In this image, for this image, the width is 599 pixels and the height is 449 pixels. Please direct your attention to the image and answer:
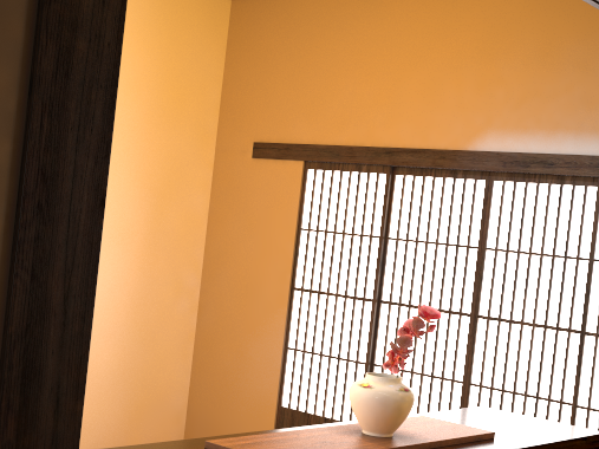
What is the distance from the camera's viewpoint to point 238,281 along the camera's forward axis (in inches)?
272

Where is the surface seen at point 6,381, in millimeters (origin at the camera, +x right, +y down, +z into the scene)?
(-509, 272, 1826)

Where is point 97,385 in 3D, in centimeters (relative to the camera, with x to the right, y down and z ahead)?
(-126, 100, 652)

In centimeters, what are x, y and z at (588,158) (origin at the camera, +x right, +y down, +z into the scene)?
(149, -34, 538)

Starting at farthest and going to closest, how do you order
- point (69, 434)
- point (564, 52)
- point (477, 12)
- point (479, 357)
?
point (479, 357), point (477, 12), point (564, 52), point (69, 434)

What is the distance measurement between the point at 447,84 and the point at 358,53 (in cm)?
69

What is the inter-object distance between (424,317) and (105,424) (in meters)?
3.96

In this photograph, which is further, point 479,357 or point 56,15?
point 479,357

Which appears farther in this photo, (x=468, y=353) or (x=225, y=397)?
(x=225, y=397)

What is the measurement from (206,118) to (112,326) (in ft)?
5.03

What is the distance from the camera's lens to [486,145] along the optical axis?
19.0 ft

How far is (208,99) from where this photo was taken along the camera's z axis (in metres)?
7.07

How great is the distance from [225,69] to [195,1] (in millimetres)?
499

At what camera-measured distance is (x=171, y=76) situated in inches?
268

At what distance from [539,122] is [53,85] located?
4124 mm

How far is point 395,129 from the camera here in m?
6.20

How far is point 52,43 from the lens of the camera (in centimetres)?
185

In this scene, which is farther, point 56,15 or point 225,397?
point 225,397

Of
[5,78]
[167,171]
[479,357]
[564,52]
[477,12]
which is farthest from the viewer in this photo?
[479,357]

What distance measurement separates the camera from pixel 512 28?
5.75m

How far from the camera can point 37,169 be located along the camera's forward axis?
1.84m

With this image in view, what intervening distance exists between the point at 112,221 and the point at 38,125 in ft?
15.5

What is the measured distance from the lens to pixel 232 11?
7147mm
